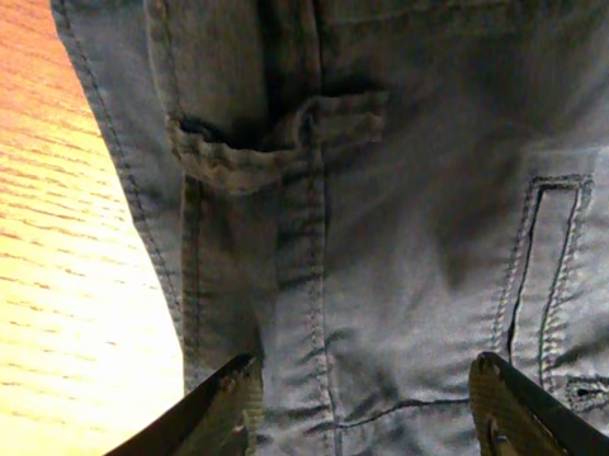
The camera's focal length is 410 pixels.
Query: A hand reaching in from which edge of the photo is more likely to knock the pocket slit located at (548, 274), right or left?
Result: right
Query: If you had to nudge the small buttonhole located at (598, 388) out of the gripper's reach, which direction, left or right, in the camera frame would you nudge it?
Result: right
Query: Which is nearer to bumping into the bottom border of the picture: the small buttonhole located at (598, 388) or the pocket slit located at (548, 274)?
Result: the small buttonhole
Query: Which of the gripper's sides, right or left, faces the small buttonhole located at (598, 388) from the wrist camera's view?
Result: right
